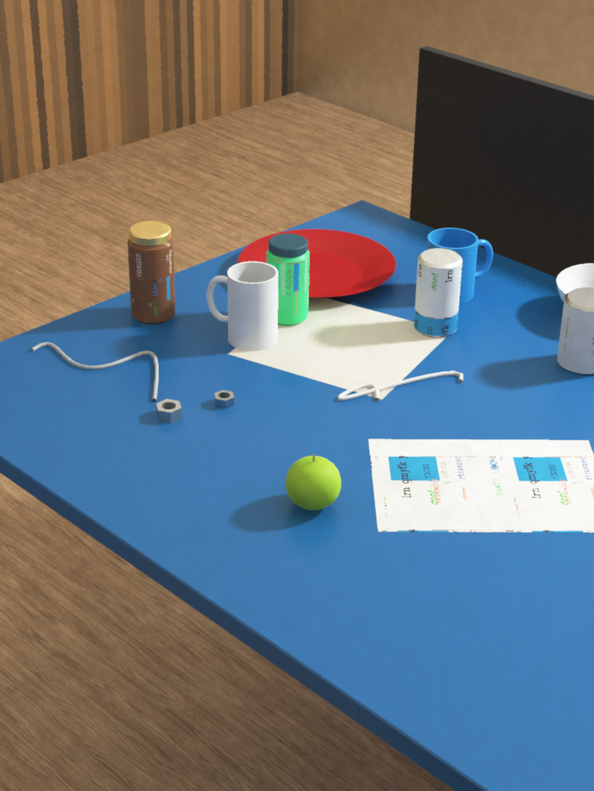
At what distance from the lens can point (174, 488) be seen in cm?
184.9

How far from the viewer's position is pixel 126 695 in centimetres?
278.1

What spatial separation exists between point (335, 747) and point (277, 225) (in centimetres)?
233.9

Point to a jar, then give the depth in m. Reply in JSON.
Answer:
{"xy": [151, 272], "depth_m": 2.178}

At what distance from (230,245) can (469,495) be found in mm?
2793

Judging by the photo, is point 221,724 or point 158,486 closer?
point 158,486

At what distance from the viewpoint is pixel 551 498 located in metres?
1.84

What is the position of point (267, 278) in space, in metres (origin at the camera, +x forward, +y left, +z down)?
(2.172, 0.044, -0.175)

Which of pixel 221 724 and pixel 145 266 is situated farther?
pixel 221 724

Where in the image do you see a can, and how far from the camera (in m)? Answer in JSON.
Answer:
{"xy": [438, 293], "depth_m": 2.163}

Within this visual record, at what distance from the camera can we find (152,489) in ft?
6.06

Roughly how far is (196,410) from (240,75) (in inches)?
147.15

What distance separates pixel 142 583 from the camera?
3.08m

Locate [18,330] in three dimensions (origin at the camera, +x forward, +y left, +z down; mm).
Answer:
(4039, 772, -182)

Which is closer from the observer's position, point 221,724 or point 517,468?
point 517,468

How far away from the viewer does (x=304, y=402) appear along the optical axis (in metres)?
2.04

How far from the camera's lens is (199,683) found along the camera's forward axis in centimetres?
281.4

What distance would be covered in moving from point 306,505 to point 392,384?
1.135 ft

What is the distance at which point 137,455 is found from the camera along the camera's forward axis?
6.281 ft
